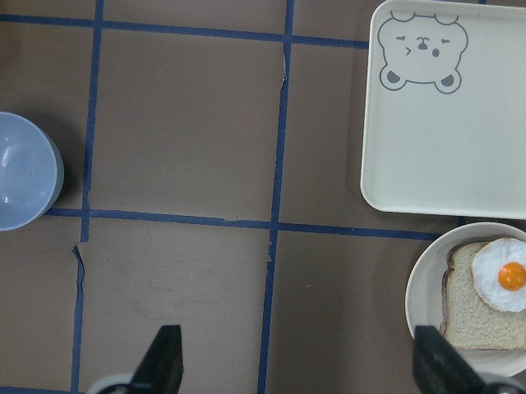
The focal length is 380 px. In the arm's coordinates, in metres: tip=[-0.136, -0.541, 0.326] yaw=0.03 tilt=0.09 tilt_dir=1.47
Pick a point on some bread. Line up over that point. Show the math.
Bread: at (472, 326)
Where the gripper would land: (272, 239)
Gap right in the image: about 0.250 m
Gap up in the image: about -0.110 m
Image right, in the arm's axes = (cos(yaw), sin(yaw)) = (cos(0.03), sin(0.03)) = (1.000, 0.030)
Image up, in the arm's axes = (-sin(yaw), cos(yaw)) = (-0.030, 1.000)
Move = gap right * image right + gap up * image up = 0.250 * (1.000, 0.030) + (-0.110) * (-0.030, 1.000) = (0.253, -0.103) m
Goal = tip + move = (-0.136, -0.541) + (0.253, -0.103) = (0.117, -0.644) m
Distance to move = sqrt(0.253^2 + (-0.103)^2) = 0.273 m
Lined up before the move (within 0.02 m)? 0.273 >= 0.02, so no
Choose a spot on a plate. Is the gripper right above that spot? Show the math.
Plate: at (424, 285)
Where the gripper would land: (272, 239)
Gap right in the image: about 0.194 m
Gap up in the image: about -0.061 m
Image right, in the arm's axes = (cos(yaw), sin(yaw)) = (cos(0.03), sin(0.03)) = (1.000, 0.030)
Image up, in the arm's axes = (-sin(yaw), cos(yaw)) = (-0.030, 1.000)
Move = gap right * image right + gap up * image up = 0.194 * (1.000, 0.030) + (-0.061) * (-0.030, 1.000) = (0.196, -0.055) m
Goal = tip + move = (-0.136, -0.541) + (0.196, -0.055) = (0.060, -0.596) m
Distance to move = sqrt(0.196^2 + (-0.055)^2) = 0.204 m
Lined up (within 0.02 m)? 0.204 >= 0.02, so no
